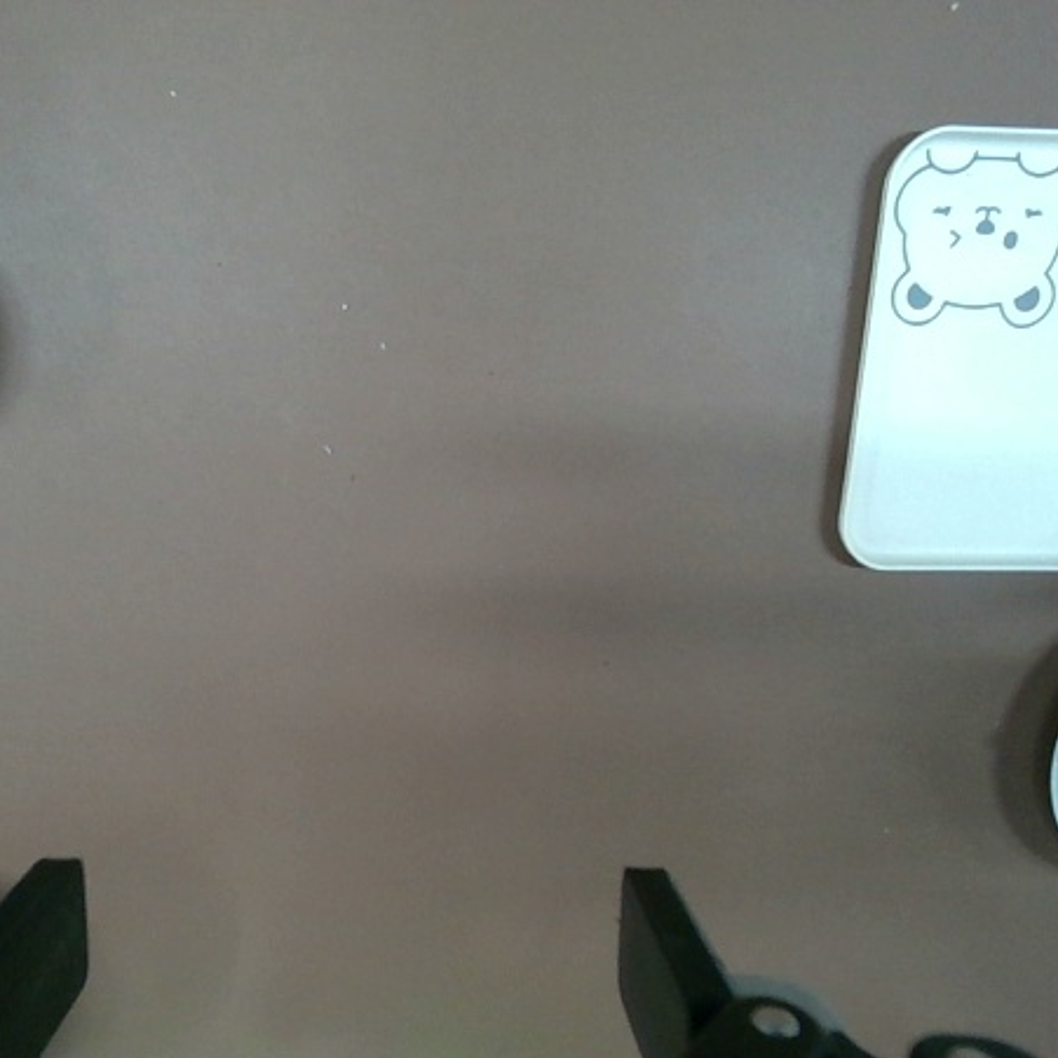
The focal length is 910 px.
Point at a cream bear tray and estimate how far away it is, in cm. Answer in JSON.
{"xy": [1002, 444], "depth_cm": 58.0}
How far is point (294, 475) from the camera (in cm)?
56.2
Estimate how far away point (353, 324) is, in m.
0.542
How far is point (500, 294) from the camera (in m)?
0.543
